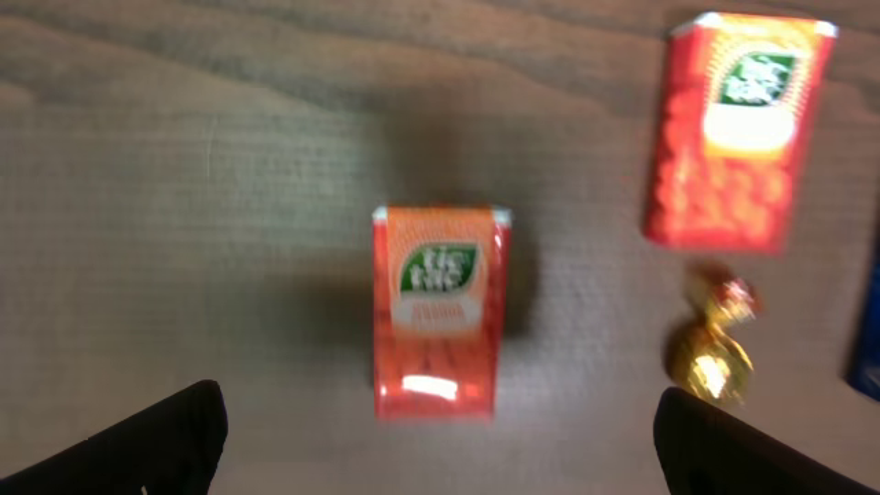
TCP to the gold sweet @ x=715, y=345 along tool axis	4.9 centimeters
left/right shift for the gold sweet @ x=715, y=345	right by 8.9 centimeters
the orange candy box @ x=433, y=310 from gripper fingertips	3.9 centimeters
